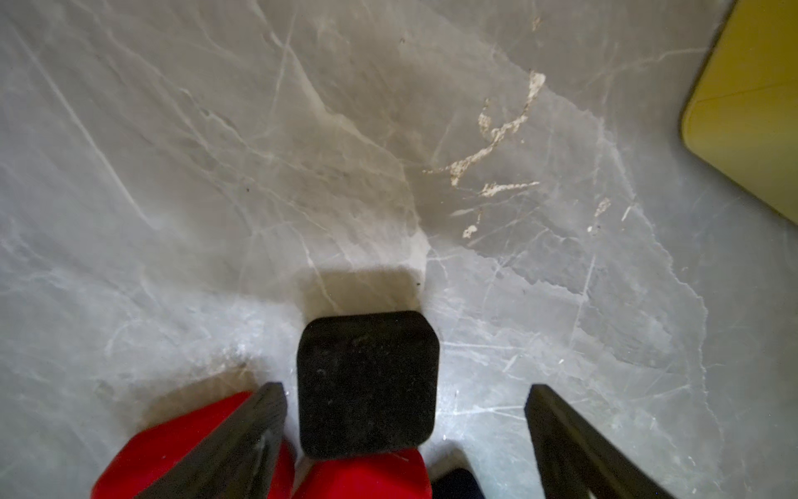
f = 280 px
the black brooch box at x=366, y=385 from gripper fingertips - 2.5 cm
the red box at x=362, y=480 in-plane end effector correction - left: 1.8 cm and down: 5.9 cm
